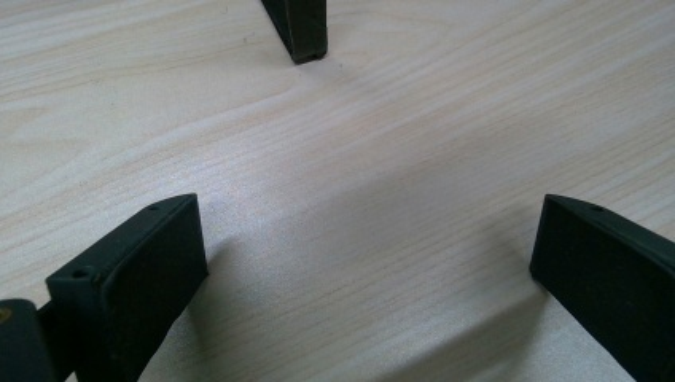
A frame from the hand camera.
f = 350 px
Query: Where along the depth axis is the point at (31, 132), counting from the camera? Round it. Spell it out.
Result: Fourteen centimetres
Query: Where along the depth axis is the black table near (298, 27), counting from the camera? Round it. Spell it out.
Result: Fourteen centimetres
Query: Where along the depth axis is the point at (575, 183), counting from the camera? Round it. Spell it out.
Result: Thirteen centimetres
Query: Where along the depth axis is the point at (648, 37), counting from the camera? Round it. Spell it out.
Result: Seventeen centimetres
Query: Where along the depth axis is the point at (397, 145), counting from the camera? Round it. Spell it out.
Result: Fourteen centimetres
